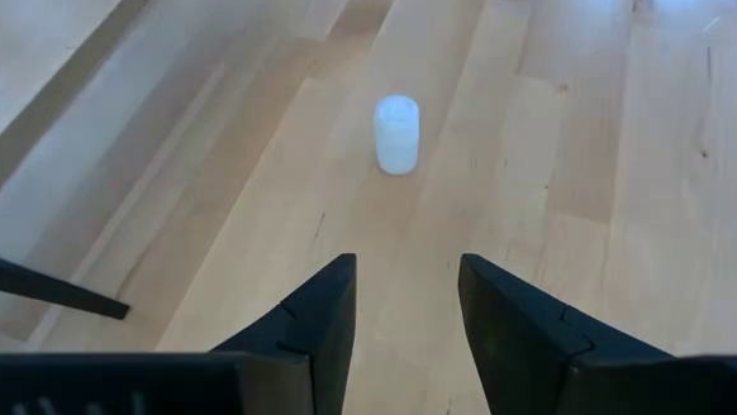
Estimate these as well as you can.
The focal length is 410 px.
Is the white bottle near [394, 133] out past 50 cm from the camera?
No

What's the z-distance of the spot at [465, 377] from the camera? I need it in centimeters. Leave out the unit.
26

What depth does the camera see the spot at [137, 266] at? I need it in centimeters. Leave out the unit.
32

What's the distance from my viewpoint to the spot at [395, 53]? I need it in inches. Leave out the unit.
16

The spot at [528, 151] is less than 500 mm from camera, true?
Yes

